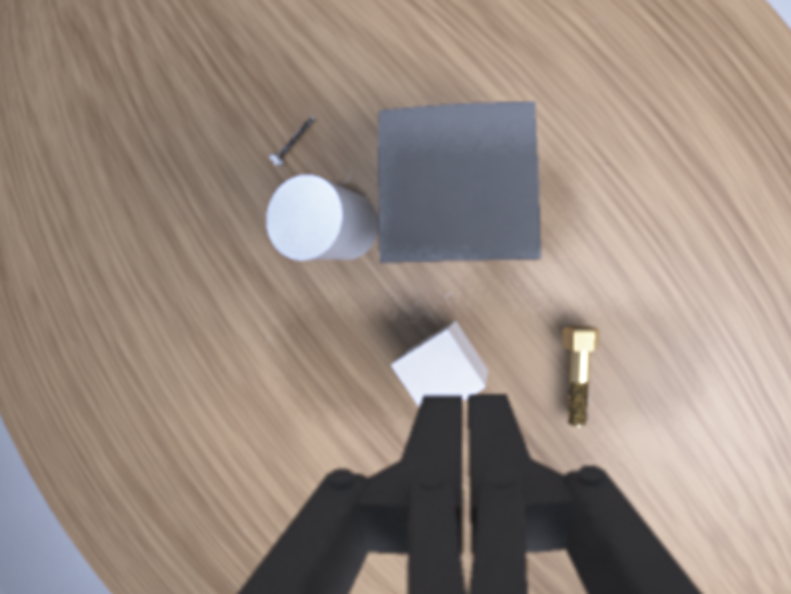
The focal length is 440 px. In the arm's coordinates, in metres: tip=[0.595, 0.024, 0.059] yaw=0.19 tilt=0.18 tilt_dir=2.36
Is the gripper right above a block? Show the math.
Block: at (442, 366)
Going straight down, the gripper lands at: (481, 357)
Offset right in the image ≈ -0.012 m
Offset up in the image ≈ 0.002 m
Image right, in the arm's axes = (cos(yaw), sin(yaw)) = (cos(0.19), sin(0.19)) = (0.982, 0.189)
Image up, in the arm's axes = (-sin(yaw), cos(yaw)) = (-0.189, 0.982)
Move = offset right × image right + offset up × image up = -0.012 × (0.982, 0.189) + 0.002 × (-0.189, 0.982) = (-0.012, 0.000) m
Goal = tip + move = (0.595, 0.024) + (-0.012, 0.000) = (0.583, 0.024) m
Distance to move = √((-0.012)² + 0.000²) = 0.012 m
Lined up (within 0.02 m)? 0.012 < 0.02, so yes
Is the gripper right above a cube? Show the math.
Cube: at (458, 183)
Going straight down, the gripper lands at: (481, 357)
Offset right in the image ≈ -0.003 m
Offset up in the image ≈ 0.060 m
Image right, in the arm's axes = (cos(yaw), sin(yaw)) = (cos(0.19), sin(0.19)) = (0.982, 0.189)
Image up, in the arm's axes = (-sin(yaw), cos(yaw)) = (-0.189, 0.982)
Move = offset right × image right + offset up × image up = -0.003 × (0.982, 0.189) + 0.060 × (-0.189, 0.982) = (-0.014, 0.058) m
Goal = tip + move = (0.595, 0.024) + (-0.014, 0.058) = (0.581, 0.082) m
Distance to move = √((-0.014)² + 0.058²) = 0.060 m
Lined up (within 0.02 m)? 0.060 ≥ 0.02, so no
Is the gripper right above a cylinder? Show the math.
Cylinder: at (320, 221)
Going straight down, the gripper lands at: (481, 357)
Offset right in the image ≈ -0.047 m
Offset up in the image ≈ 0.052 m
Image right, in the arm's axes = (cos(yaw), sin(yaw)) = (cos(0.19), sin(0.19)) = (0.982, 0.189)
Image up, in the arm's axes = (-sin(yaw), cos(yaw)) = (-0.189, 0.982)
Move = offset right × image right + offset up × image up = -0.047 × (0.982, 0.189) + 0.052 × (-0.189, 0.982) = (-0.056, 0.042) m
Goal = tip + move = (0.595, 0.024) + (-0.056, 0.042) = (0.539, 0.066) m
Distance to move = √((-0.056)² + 0.042²) = 0.070 m
Lined up (within 0.02 m)? 0.070 ≥ 0.02, so no
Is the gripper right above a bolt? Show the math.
Bolt: at (581, 348)
Going straight down, the gripper lands at: (481, 357)
Offset right in the image ≈ 0.038 m
Offset up in the image ≈ 0.006 m
Image right, in the arm's axes = (cos(yaw), sin(yaw)) = (cos(0.19), sin(0.19)) = (0.982, 0.189)
Image up, in the arm's axes = (-sin(yaw), cos(yaw)) = (-0.189, 0.982)
Move = offset right × image right + offset up × image up = 0.038 × (0.982, 0.189) + 0.006 × (-0.189, 0.982) = (0.036, 0.013) m
Goal = tip + move = (0.595, 0.024) + (0.036, 0.013) = (0.631, 0.037) m
Distance to move = √(0.036² + 0.013²) = 0.038 m
Lined up (within 0.02 m)? 0.038 ≥ 0.02, so no
